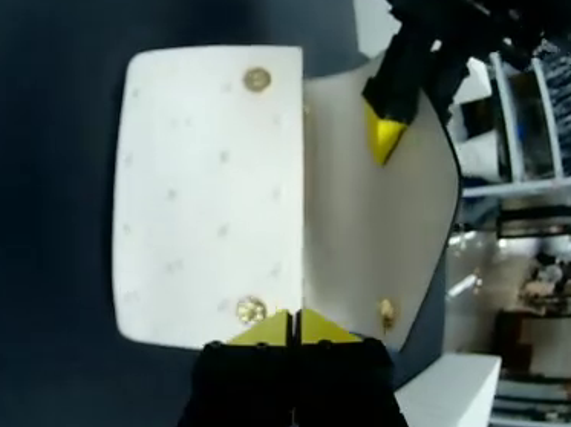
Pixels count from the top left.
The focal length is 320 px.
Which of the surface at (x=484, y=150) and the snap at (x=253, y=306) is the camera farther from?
surface at (x=484, y=150)
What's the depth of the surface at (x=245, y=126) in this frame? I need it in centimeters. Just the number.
20.3
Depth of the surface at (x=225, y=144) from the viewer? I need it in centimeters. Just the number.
20.3
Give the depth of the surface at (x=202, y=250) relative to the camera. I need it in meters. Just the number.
0.197
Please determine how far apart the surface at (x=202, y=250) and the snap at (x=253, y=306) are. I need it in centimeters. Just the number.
4.7
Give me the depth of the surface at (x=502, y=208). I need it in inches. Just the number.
88.1
